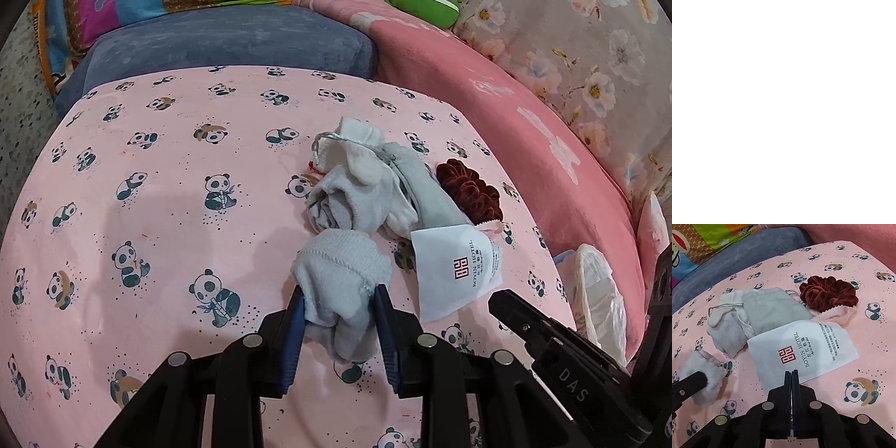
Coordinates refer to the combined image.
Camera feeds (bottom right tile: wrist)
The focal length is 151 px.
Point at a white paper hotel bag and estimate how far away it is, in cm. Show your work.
Location: (803, 347)
Opposite edges: (755, 367), (847, 334)
Apparent size = sqrt((847 - 755)**2 + (367 - 334)**2) = 98 px
Real size ~ 10.7 cm
Distance from the camera = focal length * real size / apparent size = 151 * 10.7 / 98 = 16.5 cm
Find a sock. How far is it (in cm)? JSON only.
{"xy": [704, 369], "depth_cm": 13.9}
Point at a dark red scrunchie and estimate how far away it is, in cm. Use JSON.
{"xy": [827, 294], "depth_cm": 17.2}
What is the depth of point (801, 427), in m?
0.066
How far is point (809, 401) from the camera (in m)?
0.086
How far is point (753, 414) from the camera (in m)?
0.069
